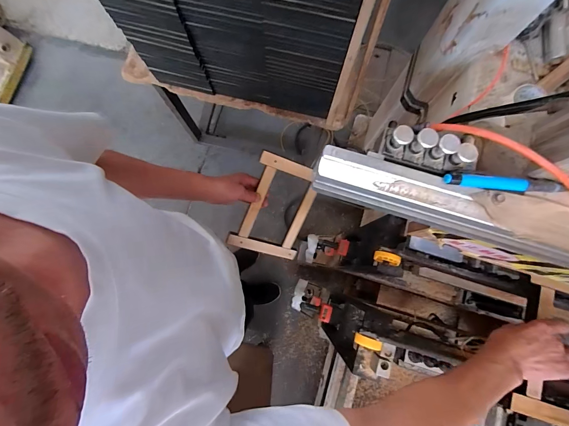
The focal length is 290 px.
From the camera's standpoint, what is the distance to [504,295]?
0.676 metres

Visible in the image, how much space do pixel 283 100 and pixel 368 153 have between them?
0.663 m

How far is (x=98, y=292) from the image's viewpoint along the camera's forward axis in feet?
0.641

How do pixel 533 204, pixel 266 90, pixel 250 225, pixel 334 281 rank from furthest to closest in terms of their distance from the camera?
pixel 334 281 → pixel 266 90 → pixel 250 225 → pixel 533 204

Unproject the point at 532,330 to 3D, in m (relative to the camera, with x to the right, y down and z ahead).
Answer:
(0.374, 0.178, 0.436)

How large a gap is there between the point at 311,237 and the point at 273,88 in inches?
22.77

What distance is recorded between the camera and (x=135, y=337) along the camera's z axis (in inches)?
8.12

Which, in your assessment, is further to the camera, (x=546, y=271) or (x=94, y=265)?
(x=546, y=271)

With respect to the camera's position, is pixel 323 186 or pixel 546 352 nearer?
pixel 323 186

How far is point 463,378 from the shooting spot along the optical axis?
0.372m

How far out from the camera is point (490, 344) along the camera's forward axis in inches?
17.22

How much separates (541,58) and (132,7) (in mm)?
1010

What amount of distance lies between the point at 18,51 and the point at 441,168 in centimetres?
279.8

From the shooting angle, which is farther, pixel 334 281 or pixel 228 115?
pixel 228 115

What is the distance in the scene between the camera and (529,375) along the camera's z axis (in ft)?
1.407

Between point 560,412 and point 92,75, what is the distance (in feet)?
8.901

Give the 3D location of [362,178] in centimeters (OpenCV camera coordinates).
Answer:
(8.3, -3.7, 30.6)

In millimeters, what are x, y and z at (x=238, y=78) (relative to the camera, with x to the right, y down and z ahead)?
(-135, -396, 845)

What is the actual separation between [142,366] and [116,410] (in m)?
0.028

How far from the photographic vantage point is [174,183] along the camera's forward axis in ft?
1.836

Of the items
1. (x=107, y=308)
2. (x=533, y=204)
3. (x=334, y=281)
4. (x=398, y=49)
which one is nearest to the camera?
(x=107, y=308)

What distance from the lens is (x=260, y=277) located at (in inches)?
61.28

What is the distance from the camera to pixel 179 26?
0.679m
